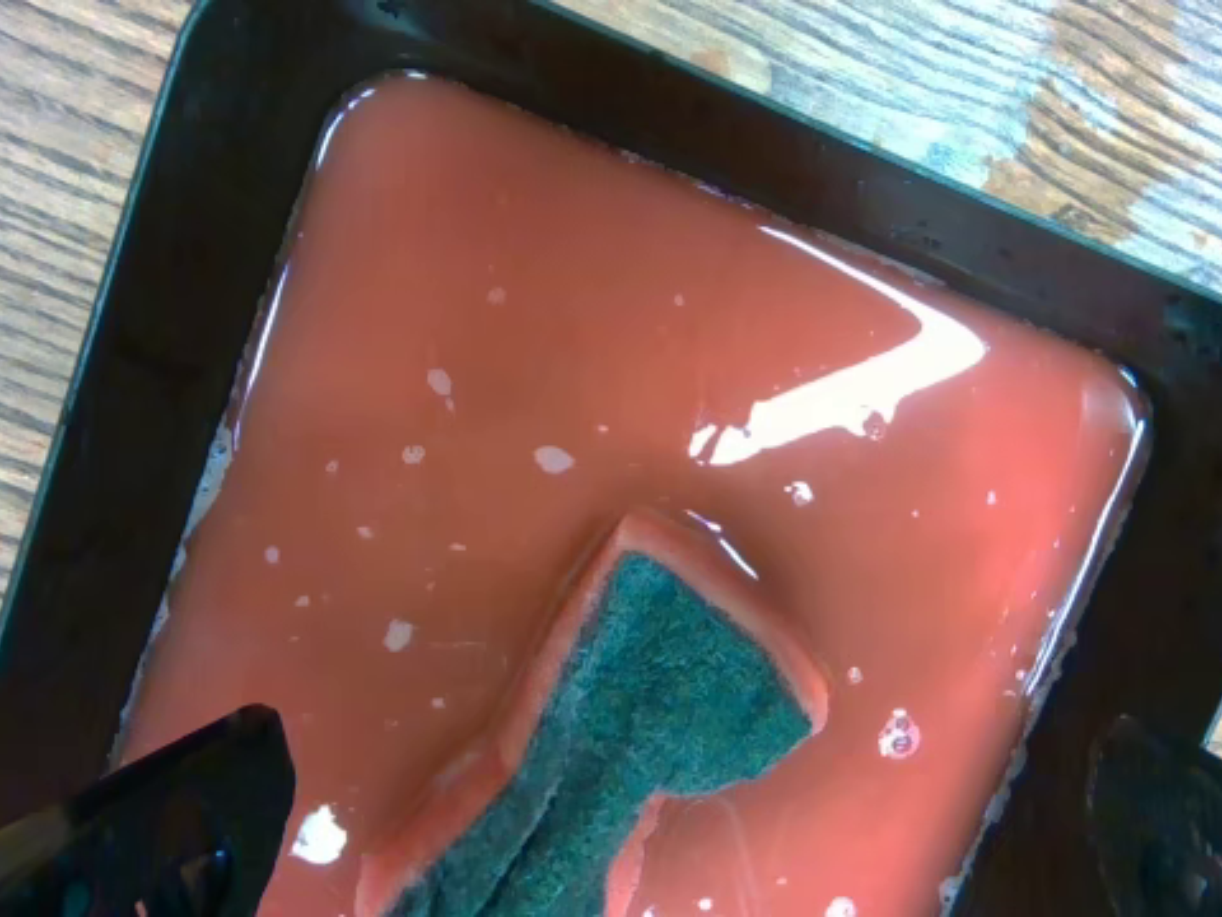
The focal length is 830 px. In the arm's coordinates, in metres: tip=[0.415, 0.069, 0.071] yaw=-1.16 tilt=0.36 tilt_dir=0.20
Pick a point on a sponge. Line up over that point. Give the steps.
Sponge: pixel (670, 691)
Spot straight below the gripper: (666, 634)
Offset right in the picture ≈ 0.001 m
Offset up in the picture ≈ -0.010 m
Picture right, in the arm's axes = (cos(yaw), sin(yaw)) = (cos(-1.16), sin(-1.16)) = (0.399, -0.917)
Picture up, in the arm's axes = (-sin(yaw), cos(yaw)) = (0.917, 0.399)
Move = offset right * picture right + offset up * picture up = 0.001 * (0.399, -0.917) + (-0.010) * (0.917, 0.399) = (-0.009, -0.005) m
Goal = tip + move = (0.415, 0.069) + (-0.009, -0.005) = (0.406, 0.064) m
Distance to move = sqrt((-0.009)^2 + (-0.005)^2) = 0.010 m
Lined up to begin with (within 0.02 m)? 0.010 < 0.02, so yes
